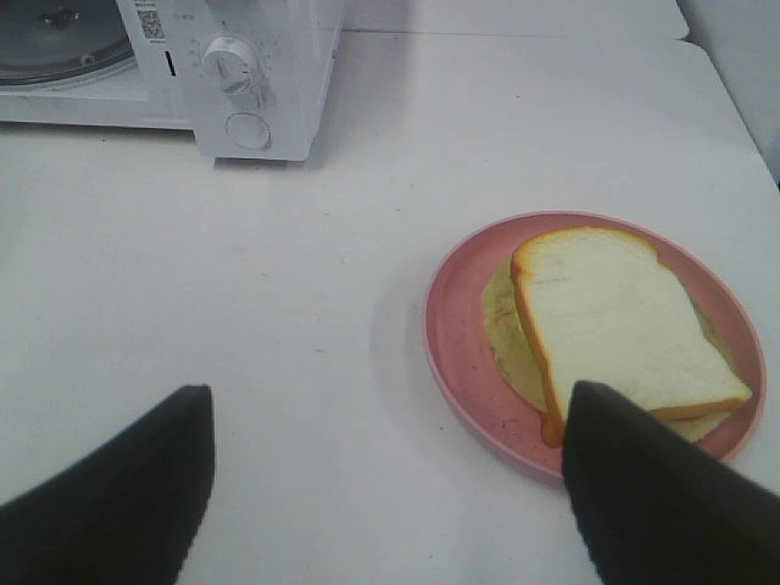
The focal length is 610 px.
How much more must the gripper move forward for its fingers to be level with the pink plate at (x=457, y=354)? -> 25.6cm
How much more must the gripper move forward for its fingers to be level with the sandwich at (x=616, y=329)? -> 22.4cm
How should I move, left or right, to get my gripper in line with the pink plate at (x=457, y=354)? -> right
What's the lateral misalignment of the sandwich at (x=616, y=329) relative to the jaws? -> right by 13.9cm
